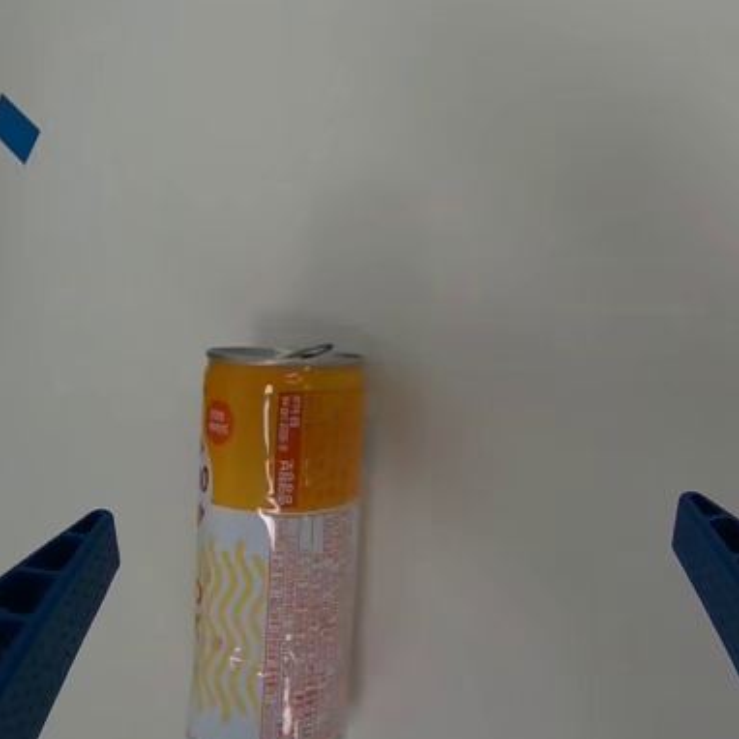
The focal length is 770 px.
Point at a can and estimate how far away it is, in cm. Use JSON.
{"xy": [279, 490], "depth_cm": 22.3}
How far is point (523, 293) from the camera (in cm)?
23.9
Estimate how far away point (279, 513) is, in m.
0.223
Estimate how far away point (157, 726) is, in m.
0.307
